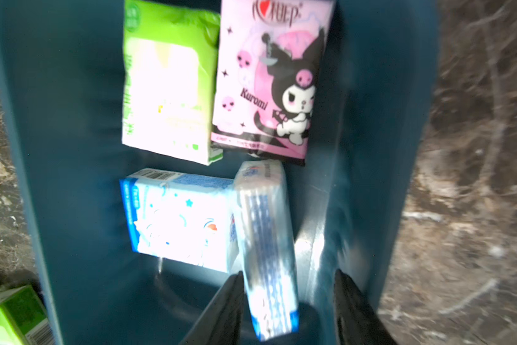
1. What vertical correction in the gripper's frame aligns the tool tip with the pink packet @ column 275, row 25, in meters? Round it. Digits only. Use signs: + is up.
0.10
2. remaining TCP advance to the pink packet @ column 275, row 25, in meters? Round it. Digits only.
0.05
